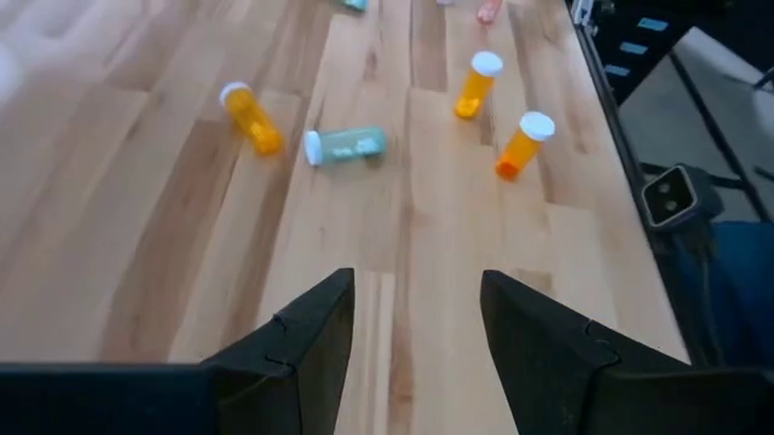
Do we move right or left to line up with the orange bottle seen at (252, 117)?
left
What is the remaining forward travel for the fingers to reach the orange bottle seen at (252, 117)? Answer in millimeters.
About 233 mm, forward only.
